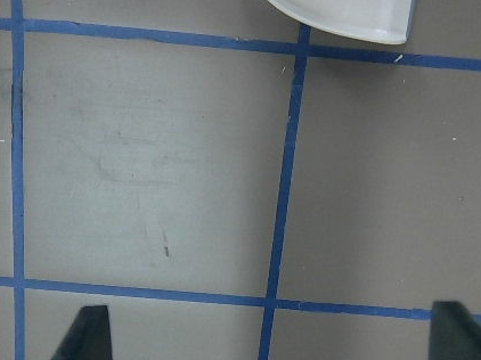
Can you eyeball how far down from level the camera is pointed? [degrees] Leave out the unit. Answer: 75
